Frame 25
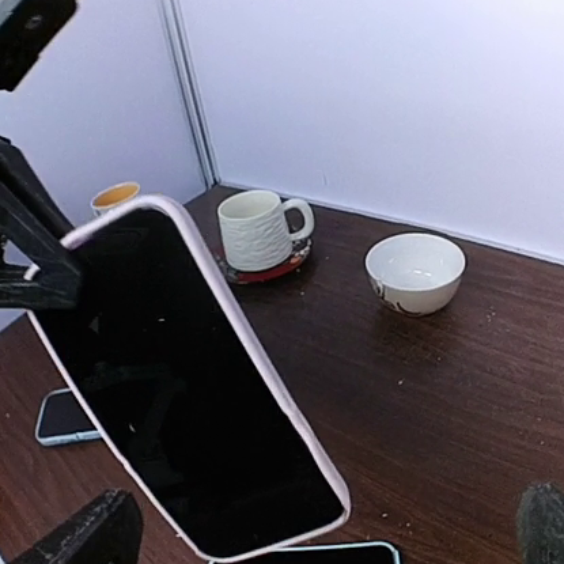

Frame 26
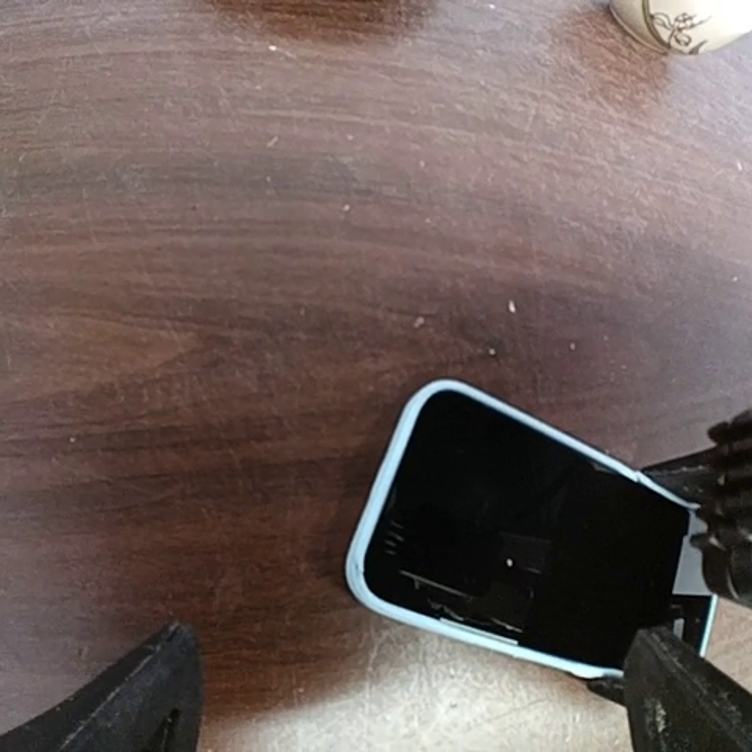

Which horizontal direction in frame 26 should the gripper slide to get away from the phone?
Left
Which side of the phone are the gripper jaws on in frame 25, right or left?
Right
